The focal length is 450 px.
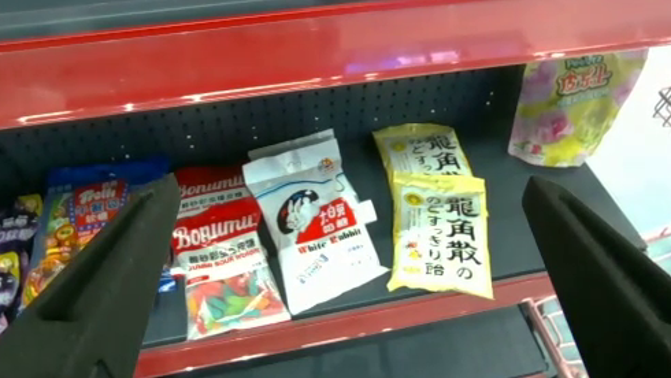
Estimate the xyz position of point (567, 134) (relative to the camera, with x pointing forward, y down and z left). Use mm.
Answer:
(693, -79, -343)

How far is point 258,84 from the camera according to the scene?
0.237 metres

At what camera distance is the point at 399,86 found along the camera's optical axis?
69.3 cm

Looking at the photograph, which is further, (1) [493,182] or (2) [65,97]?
(1) [493,182]

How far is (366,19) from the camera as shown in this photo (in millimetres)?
238

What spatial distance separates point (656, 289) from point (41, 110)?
0.817ft

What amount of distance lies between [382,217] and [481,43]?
40.6 centimetres

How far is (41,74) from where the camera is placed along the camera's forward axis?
0.699 feet

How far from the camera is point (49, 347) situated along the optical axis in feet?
0.232

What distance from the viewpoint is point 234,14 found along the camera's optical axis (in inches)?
8.94

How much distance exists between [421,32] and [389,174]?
444 mm

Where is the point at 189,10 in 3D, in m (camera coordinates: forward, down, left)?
(0.225, -0.088, 0.072)

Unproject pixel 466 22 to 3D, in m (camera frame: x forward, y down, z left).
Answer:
(0.252, -0.089, -0.070)

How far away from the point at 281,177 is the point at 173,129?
175 mm

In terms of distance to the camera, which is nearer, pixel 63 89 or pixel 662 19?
pixel 63 89

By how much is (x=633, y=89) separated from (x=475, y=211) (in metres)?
0.299

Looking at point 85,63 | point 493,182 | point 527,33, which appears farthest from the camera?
point 493,182

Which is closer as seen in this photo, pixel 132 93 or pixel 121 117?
pixel 132 93

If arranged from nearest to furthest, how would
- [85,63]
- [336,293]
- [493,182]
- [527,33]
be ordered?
[85,63], [527,33], [336,293], [493,182]

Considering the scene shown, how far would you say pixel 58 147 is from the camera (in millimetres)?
624

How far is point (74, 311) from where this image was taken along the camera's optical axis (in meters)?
0.080

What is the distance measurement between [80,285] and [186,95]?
6.39 inches

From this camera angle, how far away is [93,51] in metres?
0.214
